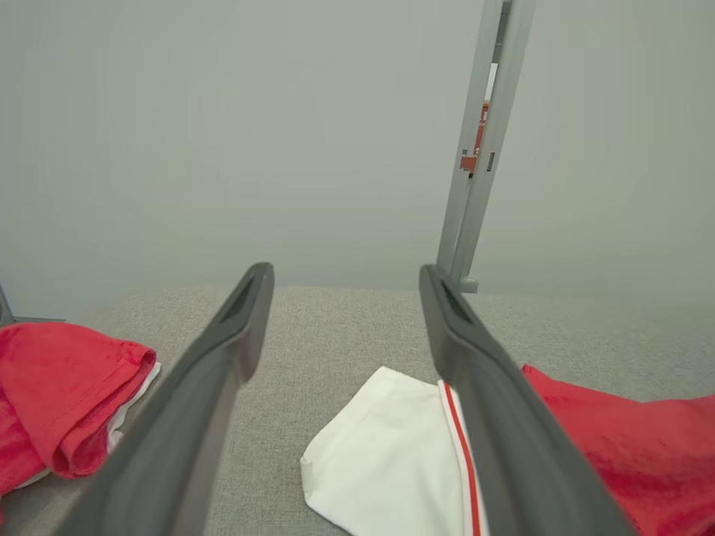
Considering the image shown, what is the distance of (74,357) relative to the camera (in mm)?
254

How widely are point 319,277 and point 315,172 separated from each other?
0.727ft

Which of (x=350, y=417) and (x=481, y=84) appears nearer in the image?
(x=350, y=417)

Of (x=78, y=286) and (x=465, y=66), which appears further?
(x=78, y=286)

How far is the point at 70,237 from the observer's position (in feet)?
2.27

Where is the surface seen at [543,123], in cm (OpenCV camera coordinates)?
(32.5, -25.5, 64.6)

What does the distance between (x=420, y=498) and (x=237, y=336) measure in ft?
0.67

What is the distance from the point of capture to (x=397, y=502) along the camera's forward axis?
221 millimetres

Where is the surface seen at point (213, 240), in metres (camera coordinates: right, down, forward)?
(-0.290, -0.056, 0.714)

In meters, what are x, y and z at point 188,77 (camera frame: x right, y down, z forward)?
(-0.281, -0.320, 0.576)

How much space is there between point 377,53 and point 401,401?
54.2 centimetres

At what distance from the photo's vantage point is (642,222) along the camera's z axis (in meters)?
0.74

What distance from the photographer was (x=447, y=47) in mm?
584

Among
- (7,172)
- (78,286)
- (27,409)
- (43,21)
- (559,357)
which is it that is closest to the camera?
(27,409)

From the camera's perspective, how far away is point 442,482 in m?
0.23

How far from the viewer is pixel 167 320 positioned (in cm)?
36.9

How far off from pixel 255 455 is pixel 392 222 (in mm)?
540

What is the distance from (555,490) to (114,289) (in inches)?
35.03

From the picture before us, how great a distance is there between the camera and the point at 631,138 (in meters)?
0.67

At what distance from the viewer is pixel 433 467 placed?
9.40 inches

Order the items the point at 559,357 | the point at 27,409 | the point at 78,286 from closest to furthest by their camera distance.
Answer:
1. the point at 27,409
2. the point at 559,357
3. the point at 78,286

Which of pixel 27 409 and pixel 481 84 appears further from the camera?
pixel 481 84

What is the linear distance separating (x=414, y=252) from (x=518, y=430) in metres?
0.70
